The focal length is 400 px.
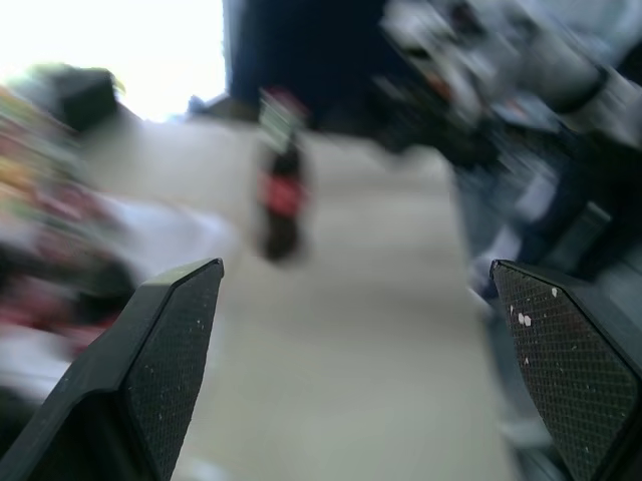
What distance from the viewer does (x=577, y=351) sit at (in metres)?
0.070

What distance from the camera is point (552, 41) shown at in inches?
13.21

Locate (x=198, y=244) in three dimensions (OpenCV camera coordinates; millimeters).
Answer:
(-126, 2, 412)

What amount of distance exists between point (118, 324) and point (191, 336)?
1.7cm

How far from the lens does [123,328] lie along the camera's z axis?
66mm

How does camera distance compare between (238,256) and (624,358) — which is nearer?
(624,358)

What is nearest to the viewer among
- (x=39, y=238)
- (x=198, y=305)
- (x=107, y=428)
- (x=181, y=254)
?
(x=107, y=428)

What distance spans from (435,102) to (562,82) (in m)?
0.129

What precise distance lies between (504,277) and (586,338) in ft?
0.103

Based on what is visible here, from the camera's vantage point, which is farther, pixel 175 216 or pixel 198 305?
pixel 175 216

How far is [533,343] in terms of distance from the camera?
0.277 feet

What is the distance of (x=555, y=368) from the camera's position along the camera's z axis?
77 mm

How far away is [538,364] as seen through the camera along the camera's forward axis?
0.083m

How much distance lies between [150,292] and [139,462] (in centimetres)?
2.9

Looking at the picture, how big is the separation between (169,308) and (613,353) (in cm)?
7.4

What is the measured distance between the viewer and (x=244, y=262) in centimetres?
40.0

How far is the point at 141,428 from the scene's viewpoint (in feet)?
0.200

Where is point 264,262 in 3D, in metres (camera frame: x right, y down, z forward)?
(-0.056, 0.021, 0.403)

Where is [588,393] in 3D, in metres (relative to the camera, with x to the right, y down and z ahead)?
(0.046, 0.026, 0.067)

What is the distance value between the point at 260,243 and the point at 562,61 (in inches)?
12.86

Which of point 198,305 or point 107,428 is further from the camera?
point 198,305

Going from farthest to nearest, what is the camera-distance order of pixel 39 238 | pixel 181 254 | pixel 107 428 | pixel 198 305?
1. pixel 181 254
2. pixel 39 238
3. pixel 198 305
4. pixel 107 428

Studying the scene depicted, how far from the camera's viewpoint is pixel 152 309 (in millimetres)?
70
